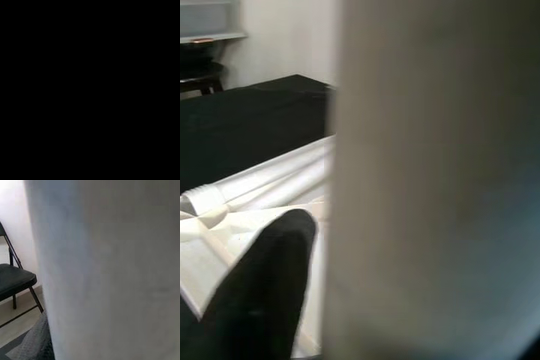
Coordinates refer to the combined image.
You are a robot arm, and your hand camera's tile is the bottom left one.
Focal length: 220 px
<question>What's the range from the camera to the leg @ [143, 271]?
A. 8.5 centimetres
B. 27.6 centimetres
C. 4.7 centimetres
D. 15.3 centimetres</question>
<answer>C</answer>
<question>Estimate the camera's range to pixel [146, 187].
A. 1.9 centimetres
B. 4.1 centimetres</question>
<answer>B</answer>
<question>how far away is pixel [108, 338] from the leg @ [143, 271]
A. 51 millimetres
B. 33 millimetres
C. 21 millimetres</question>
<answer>C</answer>
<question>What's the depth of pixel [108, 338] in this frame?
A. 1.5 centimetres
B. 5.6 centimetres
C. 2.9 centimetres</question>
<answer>B</answer>
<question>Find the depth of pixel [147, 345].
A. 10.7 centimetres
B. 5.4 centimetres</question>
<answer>B</answer>
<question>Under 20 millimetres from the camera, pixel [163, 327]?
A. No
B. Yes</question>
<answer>A</answer>
